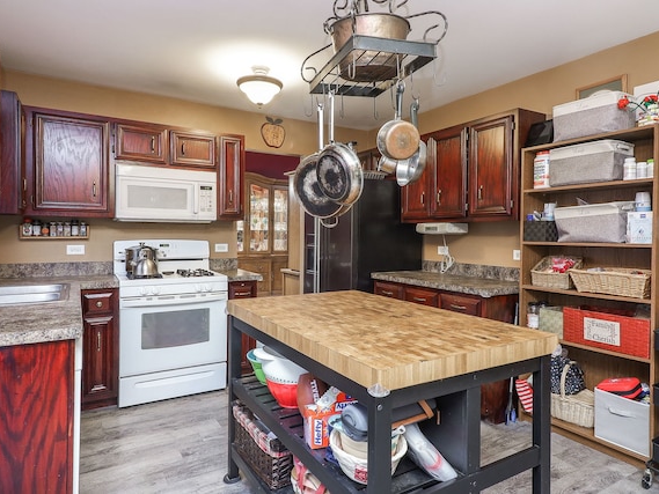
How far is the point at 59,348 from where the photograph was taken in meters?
1.61

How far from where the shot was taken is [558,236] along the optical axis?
2896 millimetres

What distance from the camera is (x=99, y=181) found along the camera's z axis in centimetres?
338

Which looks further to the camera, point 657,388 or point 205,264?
point 205,264

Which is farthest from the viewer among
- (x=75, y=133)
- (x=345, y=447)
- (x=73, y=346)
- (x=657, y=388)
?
(x=75, y=133)

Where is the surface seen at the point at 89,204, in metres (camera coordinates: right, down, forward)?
(-1.89, -0.34, 3.37)

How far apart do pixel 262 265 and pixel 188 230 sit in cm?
285

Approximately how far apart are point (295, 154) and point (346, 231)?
122 cm

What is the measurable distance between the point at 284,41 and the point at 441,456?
8.49 feet

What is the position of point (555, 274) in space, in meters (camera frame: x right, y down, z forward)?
(1.51, 0.19, 2.85)

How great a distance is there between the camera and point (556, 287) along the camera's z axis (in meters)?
2.84

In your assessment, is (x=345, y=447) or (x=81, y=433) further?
(x=81, y=433)

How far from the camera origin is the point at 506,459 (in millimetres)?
1436

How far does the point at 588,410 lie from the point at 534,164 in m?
1.64

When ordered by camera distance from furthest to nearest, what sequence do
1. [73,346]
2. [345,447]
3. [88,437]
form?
[88,437] → [73,346] → [345,447]

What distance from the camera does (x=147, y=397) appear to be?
323 centimetres

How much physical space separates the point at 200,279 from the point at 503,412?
248 cm

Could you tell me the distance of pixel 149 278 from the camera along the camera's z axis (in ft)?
11.1

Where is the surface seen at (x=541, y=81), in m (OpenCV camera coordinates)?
(1.64, -1.28, 3.29)

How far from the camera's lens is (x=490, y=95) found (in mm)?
3713

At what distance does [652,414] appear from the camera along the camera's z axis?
7.61 ft

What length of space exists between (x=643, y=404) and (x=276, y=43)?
10.2 feet
